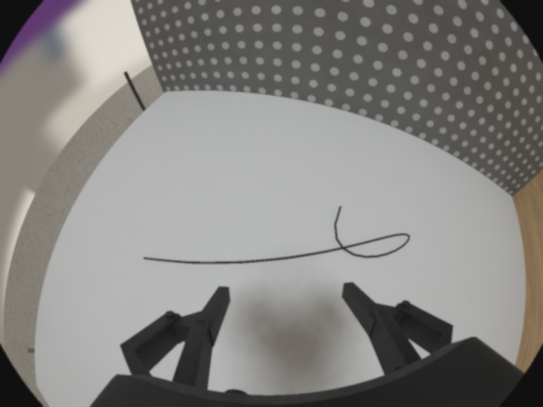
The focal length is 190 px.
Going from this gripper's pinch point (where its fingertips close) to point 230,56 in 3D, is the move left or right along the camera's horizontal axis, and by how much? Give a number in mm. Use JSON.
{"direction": "left", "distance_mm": 96}

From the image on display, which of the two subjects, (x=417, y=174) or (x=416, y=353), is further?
(x=417, y=174)

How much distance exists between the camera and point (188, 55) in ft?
1.05

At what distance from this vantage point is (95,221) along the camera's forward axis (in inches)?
9.51

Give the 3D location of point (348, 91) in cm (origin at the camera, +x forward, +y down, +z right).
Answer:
(30.5, -21.7, 15.0)

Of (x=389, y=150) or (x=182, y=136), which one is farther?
(x=182, y=136)

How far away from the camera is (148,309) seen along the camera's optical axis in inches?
7.14

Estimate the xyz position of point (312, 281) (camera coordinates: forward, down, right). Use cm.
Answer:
(19.9, 8.9, 4.7)

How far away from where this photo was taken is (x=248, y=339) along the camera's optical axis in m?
0.17

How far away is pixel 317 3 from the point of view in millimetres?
173

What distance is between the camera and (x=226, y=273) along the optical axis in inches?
8.12

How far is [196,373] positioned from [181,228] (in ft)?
0.72

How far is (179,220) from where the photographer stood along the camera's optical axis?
240mm

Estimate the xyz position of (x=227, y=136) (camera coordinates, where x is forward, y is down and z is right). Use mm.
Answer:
(313, -117, -76)

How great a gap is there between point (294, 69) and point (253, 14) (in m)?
0.14

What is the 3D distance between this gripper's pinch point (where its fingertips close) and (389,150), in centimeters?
31.6

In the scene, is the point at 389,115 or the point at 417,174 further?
the point at 389,115

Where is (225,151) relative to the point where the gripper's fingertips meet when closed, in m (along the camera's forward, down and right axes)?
(0.191, -0.140, -0.085)

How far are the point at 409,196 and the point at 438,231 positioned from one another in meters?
0.08

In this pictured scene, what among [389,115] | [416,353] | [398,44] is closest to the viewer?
[416,353]

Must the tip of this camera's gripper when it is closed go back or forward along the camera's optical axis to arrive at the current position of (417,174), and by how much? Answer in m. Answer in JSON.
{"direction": "forward", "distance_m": 0.161}

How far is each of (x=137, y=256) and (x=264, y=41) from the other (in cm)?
41.9

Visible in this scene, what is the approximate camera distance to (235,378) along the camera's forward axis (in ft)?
0.48

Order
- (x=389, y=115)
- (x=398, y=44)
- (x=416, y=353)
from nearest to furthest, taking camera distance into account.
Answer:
1. (x=416, y=353)
2. (x=398, y=44)
3. (x=389, y=115)

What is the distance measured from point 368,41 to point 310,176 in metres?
0.26

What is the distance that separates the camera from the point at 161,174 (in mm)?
281

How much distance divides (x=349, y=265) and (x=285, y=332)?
10.7 cm
